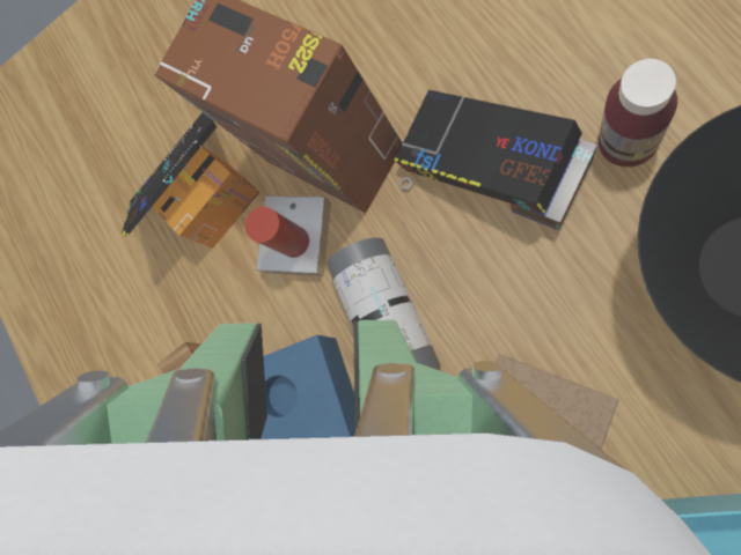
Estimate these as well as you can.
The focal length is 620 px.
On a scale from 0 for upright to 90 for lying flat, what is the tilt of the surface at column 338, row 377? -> ~0°
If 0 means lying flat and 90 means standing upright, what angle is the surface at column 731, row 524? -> ~0°
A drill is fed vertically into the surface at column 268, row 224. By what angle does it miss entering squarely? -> ~0°
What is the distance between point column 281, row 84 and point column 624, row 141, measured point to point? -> ~22.8 cm
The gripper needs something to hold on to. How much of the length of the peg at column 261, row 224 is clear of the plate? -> ~6.0 cm
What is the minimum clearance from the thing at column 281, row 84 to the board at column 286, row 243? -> ~0.5 cm
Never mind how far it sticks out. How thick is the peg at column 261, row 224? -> ~2.7 cm
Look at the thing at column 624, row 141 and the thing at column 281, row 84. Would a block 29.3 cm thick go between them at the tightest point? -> no
